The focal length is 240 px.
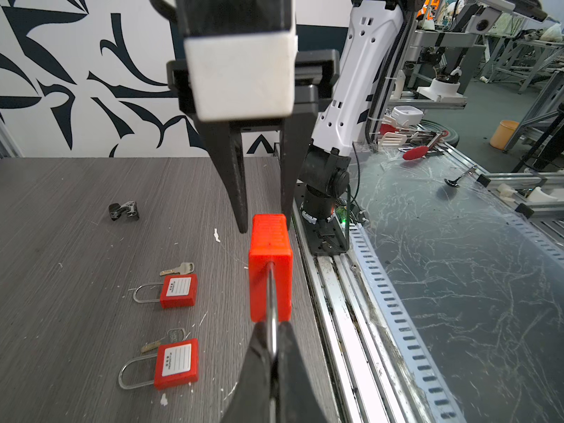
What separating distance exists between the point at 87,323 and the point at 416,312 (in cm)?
46.3

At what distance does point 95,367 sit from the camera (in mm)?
278

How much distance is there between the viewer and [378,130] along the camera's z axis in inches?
29.02

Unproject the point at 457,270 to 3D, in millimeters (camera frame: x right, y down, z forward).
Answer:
(303, 95, 429)

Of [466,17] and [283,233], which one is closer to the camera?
[283,233]

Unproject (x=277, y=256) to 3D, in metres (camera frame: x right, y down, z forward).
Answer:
(-0.002, 0.019, 0.106)

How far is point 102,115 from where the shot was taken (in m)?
0.60

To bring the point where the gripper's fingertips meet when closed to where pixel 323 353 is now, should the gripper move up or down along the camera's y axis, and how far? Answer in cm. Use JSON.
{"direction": "down", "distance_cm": 12.5}

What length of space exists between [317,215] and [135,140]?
56.3cm

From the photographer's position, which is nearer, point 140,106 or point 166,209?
point 166,209

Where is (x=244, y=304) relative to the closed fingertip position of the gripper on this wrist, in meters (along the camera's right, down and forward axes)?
(-0.050, 0.081, 0.257)

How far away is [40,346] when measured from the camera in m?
0.29

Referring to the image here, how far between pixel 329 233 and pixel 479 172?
0.53 metres

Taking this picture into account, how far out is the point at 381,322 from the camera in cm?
35.1

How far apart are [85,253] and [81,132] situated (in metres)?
0.42

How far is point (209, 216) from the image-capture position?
0.48m

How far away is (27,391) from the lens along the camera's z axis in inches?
10.06

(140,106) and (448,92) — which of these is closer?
(140,106)

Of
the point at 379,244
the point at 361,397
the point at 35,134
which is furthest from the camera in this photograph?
the point at 35,134

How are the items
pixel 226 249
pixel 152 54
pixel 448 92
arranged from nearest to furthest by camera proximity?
pixel 226 249 → pixel 152 54 → pixel 448 92

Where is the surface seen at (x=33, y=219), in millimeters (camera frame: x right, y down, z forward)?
(-479, 14, 432)

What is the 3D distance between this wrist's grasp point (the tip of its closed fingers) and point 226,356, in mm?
249

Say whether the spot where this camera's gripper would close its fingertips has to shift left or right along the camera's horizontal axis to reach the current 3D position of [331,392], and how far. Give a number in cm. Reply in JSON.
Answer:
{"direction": "right", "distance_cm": 6.2}

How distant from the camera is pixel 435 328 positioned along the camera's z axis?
1.151ft

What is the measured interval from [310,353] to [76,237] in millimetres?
436

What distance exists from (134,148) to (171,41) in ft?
0.99

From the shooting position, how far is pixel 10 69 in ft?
1.67
